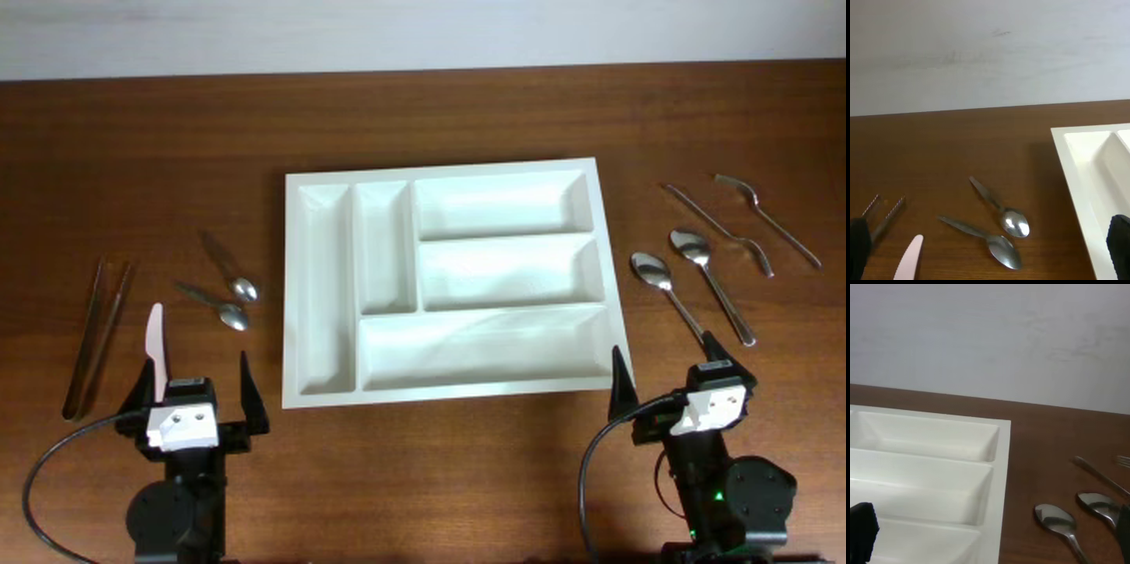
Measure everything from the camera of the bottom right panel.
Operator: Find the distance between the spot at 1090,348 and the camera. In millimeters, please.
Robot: About 545 mm from the camera.
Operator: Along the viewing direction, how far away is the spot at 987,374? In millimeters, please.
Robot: 608 mm from the camera.
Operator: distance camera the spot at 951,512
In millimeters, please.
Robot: 319 mm, roughly.
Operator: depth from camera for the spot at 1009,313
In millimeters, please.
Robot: It's about 538 mm away.
